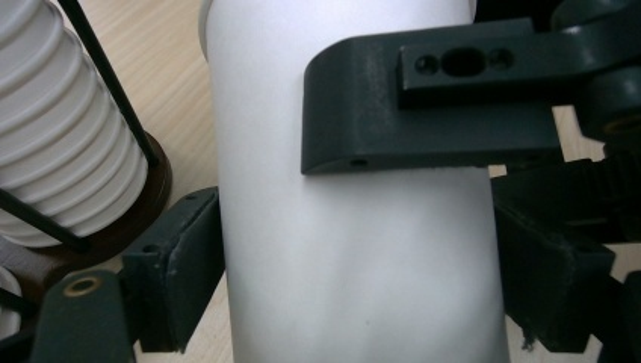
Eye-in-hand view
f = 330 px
> What's the distance from my viewpoint to pixel (281, 73)?
0.066 metres
> how far away is pixel (73, 133) from pixel (581, 188)
0.204 metres
> Which one is more distant from the lens: pixel (505, 304) or pixel (40, 124)?
pixel (40, 124)
